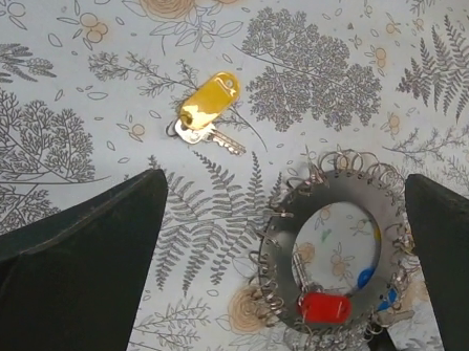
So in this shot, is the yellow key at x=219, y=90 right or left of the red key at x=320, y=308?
left
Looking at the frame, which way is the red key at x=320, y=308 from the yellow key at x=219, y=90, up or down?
down
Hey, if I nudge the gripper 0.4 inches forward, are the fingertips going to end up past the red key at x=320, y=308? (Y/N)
N
